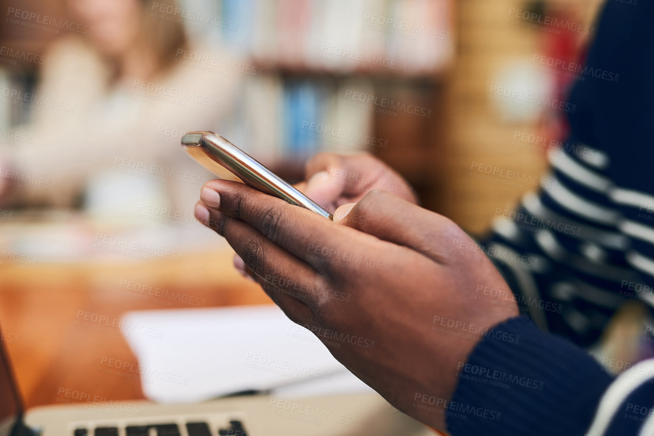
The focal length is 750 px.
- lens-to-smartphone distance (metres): 0.394
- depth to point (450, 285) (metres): 0.370
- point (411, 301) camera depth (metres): 0.369
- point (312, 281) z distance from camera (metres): 0.380
